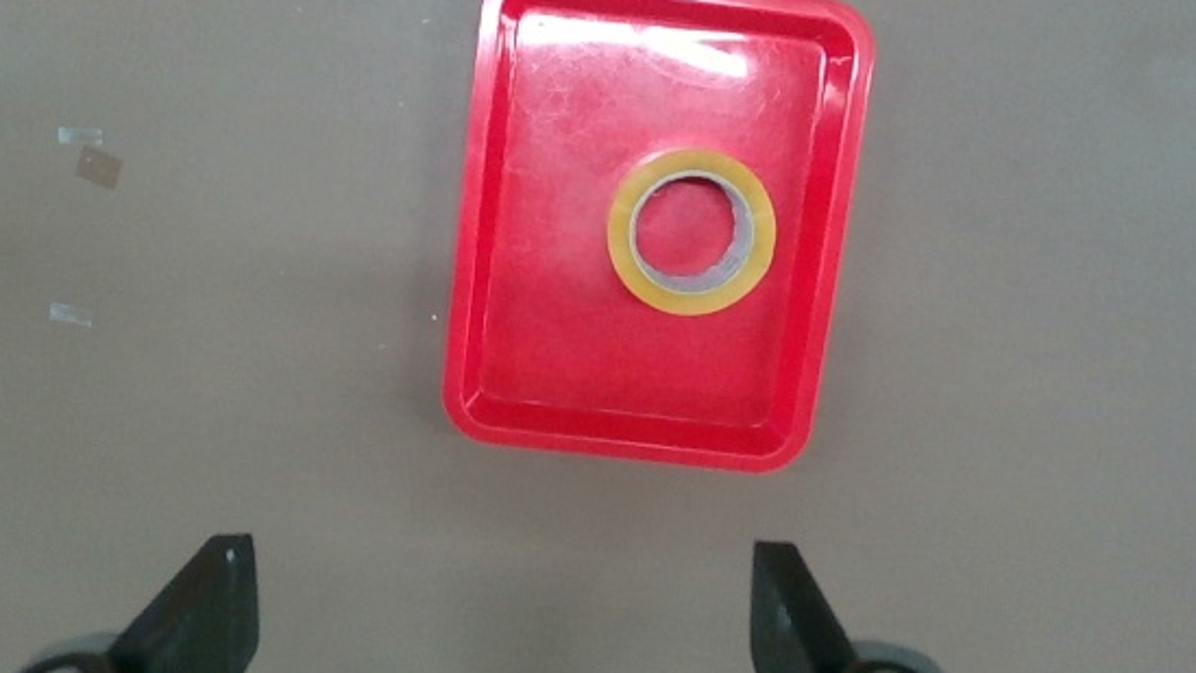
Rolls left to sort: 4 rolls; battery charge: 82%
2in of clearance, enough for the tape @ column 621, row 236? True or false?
false

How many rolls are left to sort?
4 rolls

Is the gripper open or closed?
The gripper is open, with its two dark fingers wide apart.

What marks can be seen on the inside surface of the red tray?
It has fine, pale scratches and scuffs.

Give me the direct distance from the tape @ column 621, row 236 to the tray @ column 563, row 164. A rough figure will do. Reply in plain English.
3in or so.

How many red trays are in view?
One

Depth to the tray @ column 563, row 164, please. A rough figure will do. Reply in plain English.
The tray @ column 563, row 164 sits about 24in away.

